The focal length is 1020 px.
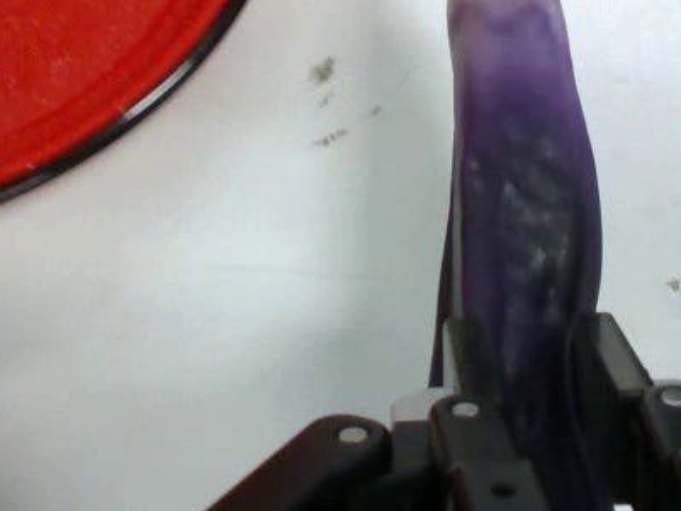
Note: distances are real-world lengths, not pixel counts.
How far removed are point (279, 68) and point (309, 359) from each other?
8.2 centimetres

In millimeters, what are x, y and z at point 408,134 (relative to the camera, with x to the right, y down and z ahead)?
(19, -34, 285)

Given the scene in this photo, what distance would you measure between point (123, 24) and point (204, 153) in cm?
4.2

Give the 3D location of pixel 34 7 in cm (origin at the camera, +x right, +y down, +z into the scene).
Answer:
(-8.4, -6.8, 28.6)

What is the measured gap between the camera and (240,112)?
28.4cm

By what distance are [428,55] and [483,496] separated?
0.193 meters

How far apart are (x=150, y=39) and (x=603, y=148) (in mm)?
128

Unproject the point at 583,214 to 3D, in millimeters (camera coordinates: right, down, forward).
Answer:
(46, -8, 195)

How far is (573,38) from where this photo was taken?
0.293m

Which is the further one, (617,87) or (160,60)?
(617,87)

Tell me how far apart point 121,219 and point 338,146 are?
0.062 m

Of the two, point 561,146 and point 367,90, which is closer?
point 561,146

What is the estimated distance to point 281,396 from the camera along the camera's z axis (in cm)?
26.7

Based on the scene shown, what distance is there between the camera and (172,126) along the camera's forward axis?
0.927ft

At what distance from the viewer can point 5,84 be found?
0.918 feet

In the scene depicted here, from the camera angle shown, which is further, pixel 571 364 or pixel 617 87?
pixel 617 87

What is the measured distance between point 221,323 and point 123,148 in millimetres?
55

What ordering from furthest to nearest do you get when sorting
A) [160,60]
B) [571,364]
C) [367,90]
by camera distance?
[367,90], [160,60], [571,364]

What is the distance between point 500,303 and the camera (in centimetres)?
19.0

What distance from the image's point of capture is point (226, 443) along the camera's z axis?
264 mm

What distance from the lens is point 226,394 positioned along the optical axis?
0.267 metres

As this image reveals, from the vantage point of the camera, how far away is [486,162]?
0.651 ft

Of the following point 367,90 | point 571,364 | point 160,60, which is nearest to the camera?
point 571,364
